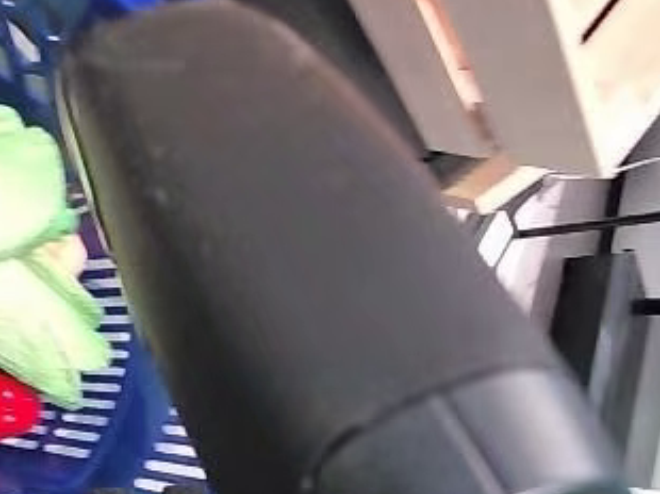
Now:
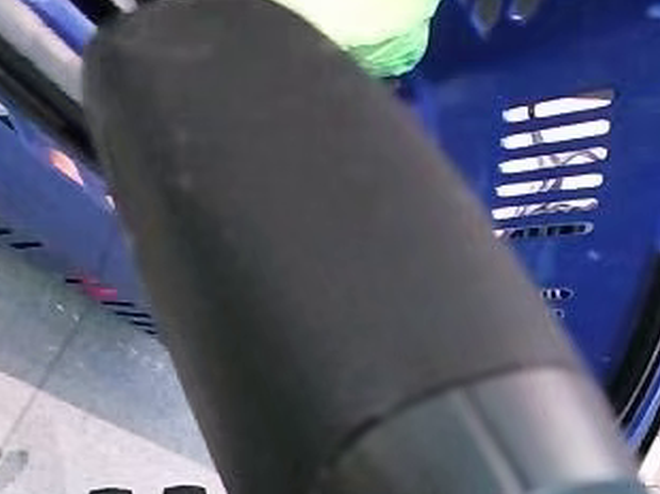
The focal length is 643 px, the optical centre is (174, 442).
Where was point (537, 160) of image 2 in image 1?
hidden
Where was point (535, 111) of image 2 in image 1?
hidden
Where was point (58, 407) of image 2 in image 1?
out of view
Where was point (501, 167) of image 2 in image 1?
hidden
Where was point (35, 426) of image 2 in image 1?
out of view
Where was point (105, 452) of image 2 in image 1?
out of view
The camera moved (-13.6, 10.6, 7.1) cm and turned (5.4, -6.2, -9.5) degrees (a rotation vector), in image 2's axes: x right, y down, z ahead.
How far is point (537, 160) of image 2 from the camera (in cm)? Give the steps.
Match in image 1: hidden, so can't triangulate
Depth by eye ≈ 38.9 cm
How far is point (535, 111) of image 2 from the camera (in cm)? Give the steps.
Match in image 1: hidden, so can't triangulate
Depth by eye ≈ 39.2 cm
